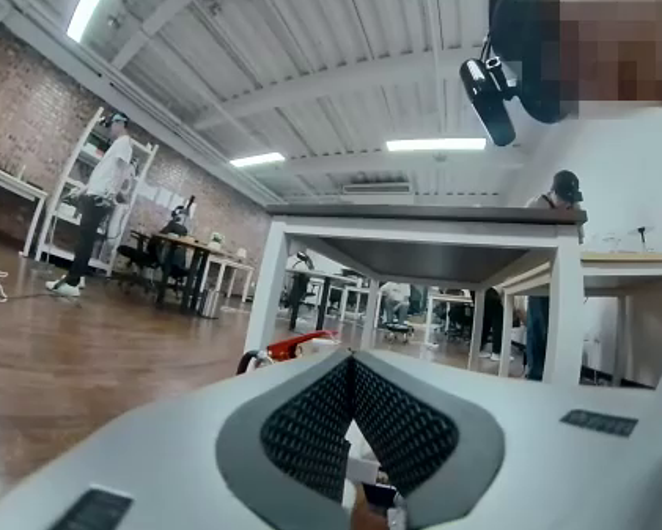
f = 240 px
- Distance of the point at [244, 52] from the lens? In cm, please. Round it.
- Around 210 centimeters.
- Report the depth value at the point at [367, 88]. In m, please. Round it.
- 2.44 meters.
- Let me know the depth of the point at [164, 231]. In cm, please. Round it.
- Somewhere near 289 centimeters.
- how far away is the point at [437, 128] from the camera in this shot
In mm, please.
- 2828 millimeters or so.
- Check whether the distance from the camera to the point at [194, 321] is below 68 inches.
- No
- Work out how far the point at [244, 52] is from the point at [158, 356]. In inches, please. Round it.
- Close to 125 inches.
